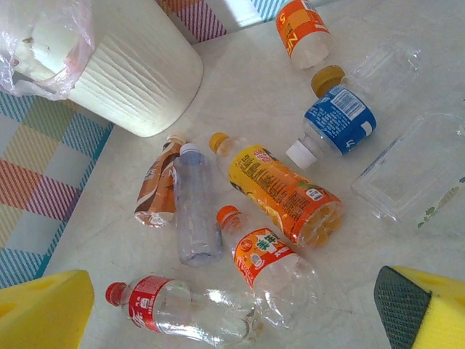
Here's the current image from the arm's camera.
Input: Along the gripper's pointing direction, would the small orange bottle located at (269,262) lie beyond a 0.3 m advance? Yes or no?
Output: No
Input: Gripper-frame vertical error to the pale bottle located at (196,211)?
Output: 13.1 cm down
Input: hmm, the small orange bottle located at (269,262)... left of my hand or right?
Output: Right
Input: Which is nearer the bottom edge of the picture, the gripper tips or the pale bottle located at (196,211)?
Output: The gripper tips
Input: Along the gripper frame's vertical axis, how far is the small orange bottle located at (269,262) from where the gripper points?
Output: 11.9 cm down
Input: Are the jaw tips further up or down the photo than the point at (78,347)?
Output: Up
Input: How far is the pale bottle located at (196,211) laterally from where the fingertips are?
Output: 4.5 cm to the left
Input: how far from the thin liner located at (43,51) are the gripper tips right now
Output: Around 40.7 cm
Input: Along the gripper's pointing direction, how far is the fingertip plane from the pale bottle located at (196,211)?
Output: Around 24.2 cm
